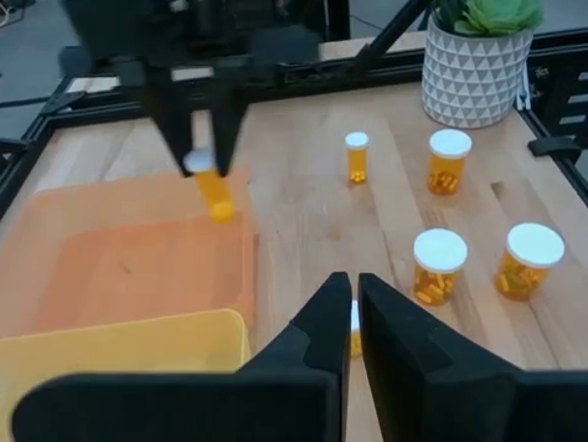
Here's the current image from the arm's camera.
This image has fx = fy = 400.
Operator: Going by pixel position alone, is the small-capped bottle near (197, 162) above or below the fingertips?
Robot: above
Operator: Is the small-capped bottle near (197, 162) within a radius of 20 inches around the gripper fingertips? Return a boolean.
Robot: true
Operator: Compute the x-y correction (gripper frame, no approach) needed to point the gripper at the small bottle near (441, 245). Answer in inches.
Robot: 3.7 right, 3.2 down
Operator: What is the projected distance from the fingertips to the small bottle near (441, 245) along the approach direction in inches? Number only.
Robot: 8.8
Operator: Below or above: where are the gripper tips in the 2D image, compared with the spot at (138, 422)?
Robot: above
